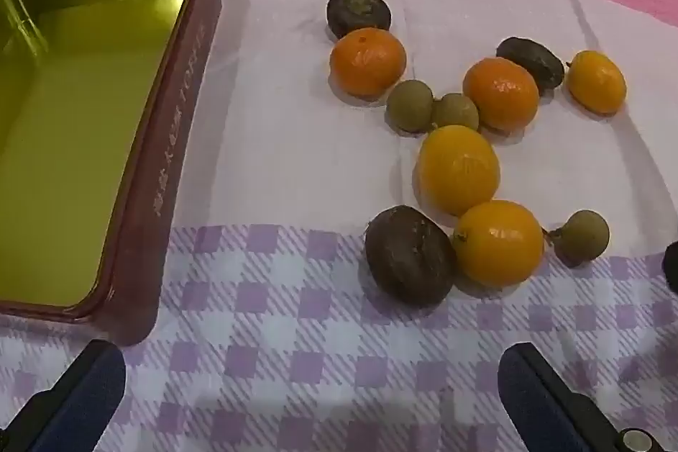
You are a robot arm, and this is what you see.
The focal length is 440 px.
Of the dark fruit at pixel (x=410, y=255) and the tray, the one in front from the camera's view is the dark fruit.
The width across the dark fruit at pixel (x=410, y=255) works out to 40 millimetres.
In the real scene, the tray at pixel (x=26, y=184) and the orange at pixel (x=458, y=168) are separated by 220 millimetres, point to point.
